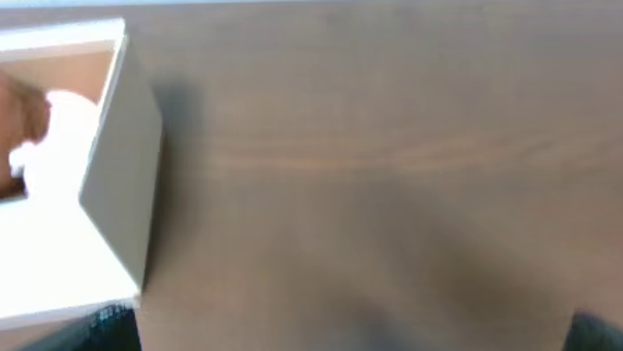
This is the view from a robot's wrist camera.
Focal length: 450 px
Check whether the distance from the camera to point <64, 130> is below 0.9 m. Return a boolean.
true
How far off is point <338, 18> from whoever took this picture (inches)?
21.6 in
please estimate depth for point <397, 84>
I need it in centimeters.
45.4 cm
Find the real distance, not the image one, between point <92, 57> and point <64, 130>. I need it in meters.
0.062 m
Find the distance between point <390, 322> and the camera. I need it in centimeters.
28.6 cm
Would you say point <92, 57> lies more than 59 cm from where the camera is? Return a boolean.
false
